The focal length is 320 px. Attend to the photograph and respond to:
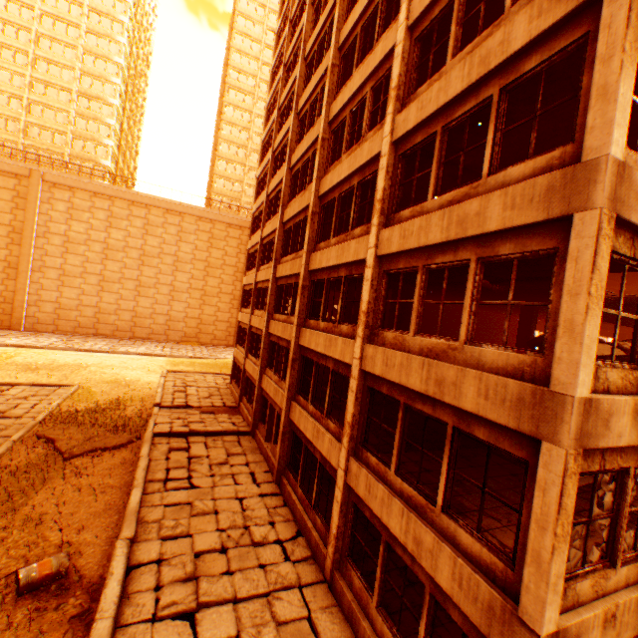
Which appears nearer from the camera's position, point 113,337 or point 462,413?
point 462,413

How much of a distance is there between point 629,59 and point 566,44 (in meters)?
1.08

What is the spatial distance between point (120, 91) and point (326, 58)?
166 ft

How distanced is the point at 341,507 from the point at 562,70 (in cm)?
1064

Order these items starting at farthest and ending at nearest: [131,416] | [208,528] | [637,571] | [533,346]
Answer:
[131,416] → [533,346] → [208,528] → [637,571]

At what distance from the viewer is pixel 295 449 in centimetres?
1327

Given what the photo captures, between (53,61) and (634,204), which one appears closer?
(634,204)

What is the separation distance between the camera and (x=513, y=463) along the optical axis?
9.66 meters

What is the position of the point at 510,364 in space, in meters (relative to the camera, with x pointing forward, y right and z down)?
(4.85, 2.92, 0.69)

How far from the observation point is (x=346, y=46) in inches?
490

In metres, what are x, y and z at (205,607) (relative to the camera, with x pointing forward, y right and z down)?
(7.32, -2.60, 6.63)

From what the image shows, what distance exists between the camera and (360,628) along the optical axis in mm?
7176

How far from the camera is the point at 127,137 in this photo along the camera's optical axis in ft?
183

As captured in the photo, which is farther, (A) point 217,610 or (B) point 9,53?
(B) point 9,53

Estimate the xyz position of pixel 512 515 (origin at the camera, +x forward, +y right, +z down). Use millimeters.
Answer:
(6707, 4077, 4139)

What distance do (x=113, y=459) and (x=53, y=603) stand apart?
7.56m

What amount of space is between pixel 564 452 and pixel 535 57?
19.5 ft

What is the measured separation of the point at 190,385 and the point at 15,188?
32691 mm

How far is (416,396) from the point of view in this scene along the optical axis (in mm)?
6625

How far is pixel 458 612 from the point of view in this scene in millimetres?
5160

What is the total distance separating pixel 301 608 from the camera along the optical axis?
7617 mm

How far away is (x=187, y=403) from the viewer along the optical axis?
70.9 ft

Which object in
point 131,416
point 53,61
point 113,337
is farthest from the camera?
point 53,61
